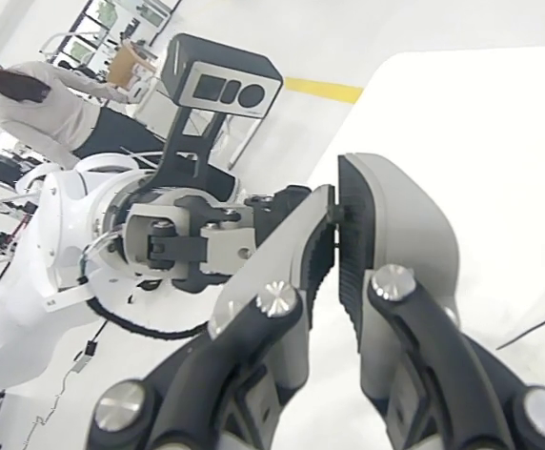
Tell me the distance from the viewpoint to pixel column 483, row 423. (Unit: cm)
6.4

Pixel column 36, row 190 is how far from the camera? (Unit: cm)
261.9

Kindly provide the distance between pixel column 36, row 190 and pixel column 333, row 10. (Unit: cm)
223.1

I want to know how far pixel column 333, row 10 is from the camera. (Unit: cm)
289.8

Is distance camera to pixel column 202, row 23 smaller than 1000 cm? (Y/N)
Y

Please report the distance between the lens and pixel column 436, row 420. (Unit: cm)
7.0

